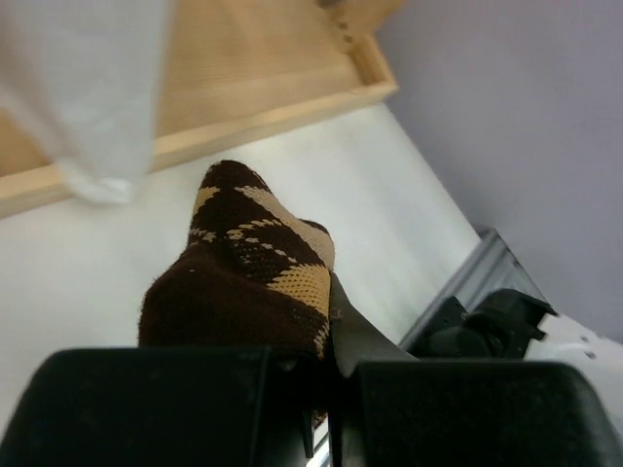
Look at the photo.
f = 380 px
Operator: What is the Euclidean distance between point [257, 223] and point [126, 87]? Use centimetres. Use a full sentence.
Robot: The direct distance between point [257, 223] and point [126, 87] works out to 19.7 centimetres.
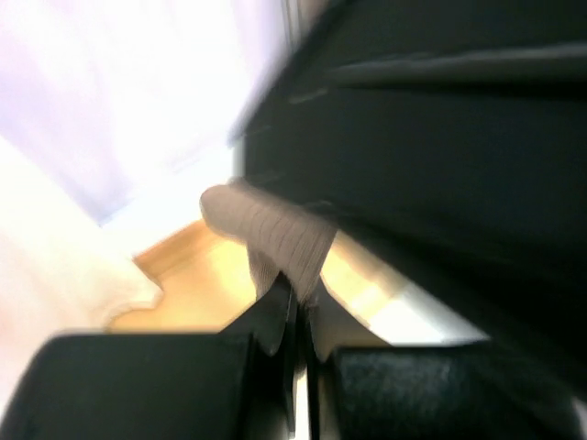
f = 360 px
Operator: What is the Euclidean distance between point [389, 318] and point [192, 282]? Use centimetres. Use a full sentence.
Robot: The direct distance between point [389, 318] and point [192, 282] works out to 24.2 centimetres.
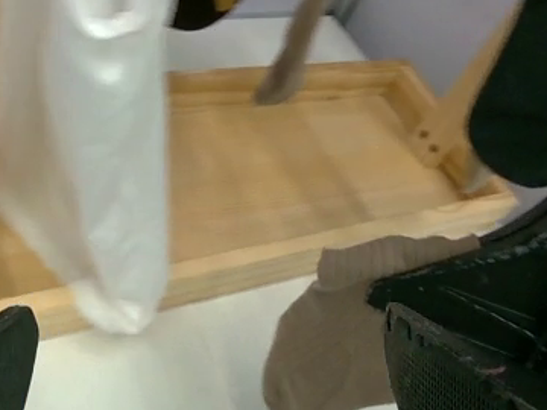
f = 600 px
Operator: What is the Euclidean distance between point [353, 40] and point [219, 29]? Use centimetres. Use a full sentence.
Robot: The direct distance between point [353, 40] and point [219, 29] works out to 25.3 centimetres.
